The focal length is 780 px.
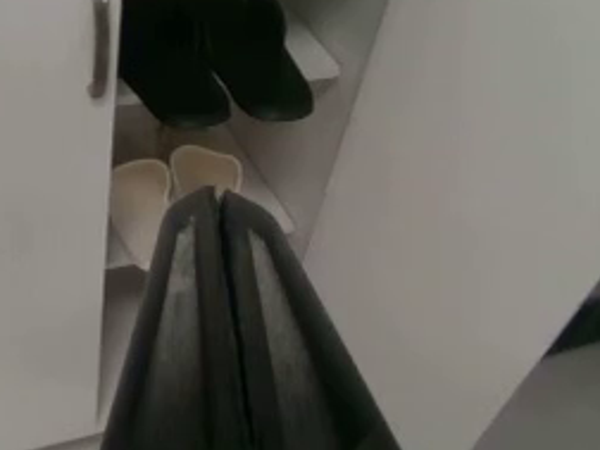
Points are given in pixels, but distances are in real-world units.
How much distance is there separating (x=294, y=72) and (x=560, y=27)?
0.780 feet

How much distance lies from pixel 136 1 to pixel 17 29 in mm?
263

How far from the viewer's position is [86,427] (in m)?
0.93

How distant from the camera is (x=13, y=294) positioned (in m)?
0.70

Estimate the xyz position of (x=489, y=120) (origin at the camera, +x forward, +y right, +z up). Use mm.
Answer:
(700, 154, 88)

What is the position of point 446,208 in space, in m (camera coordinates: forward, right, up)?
(0.763, 0.131, 0.015)

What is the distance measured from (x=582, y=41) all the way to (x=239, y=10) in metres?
0.33

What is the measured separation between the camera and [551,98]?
2.146ft

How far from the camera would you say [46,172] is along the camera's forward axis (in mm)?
622

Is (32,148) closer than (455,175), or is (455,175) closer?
(32,148)

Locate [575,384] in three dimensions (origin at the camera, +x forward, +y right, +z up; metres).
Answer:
(1.423, 0.457, -0.273)

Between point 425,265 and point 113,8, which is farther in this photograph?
point 425,265

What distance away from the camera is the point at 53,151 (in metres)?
0.61

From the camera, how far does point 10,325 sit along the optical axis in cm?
73.3

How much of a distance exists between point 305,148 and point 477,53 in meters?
0.27

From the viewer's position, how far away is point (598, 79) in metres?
0.62

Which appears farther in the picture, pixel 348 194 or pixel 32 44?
pixel 348 194

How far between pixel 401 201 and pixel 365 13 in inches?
7.31

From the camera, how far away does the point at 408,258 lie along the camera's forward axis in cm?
82.1

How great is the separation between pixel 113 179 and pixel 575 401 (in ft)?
2.98

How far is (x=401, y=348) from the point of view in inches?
34.22
